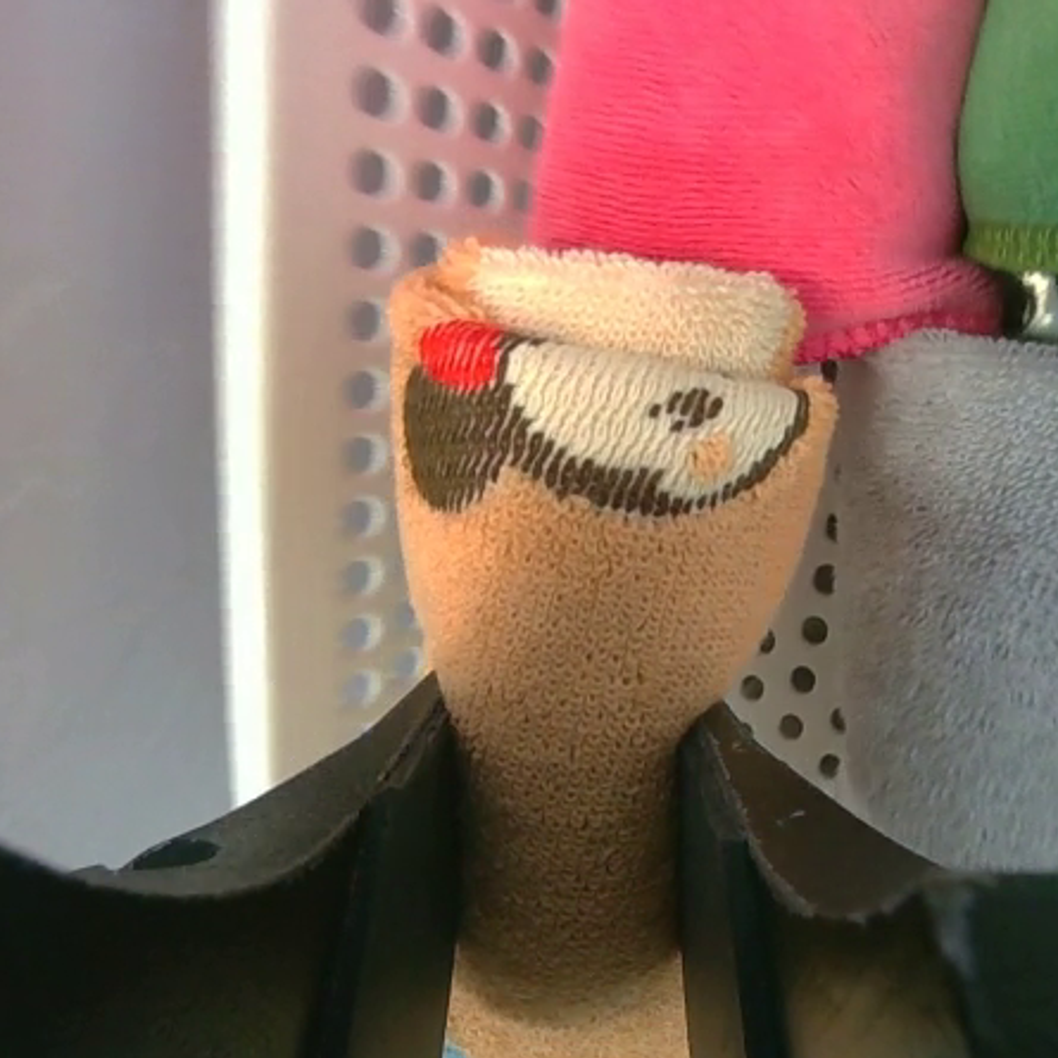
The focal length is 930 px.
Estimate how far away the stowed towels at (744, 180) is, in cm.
13.3
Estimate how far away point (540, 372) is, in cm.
10.0
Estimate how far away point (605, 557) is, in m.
0.103
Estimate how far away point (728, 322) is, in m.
0.105
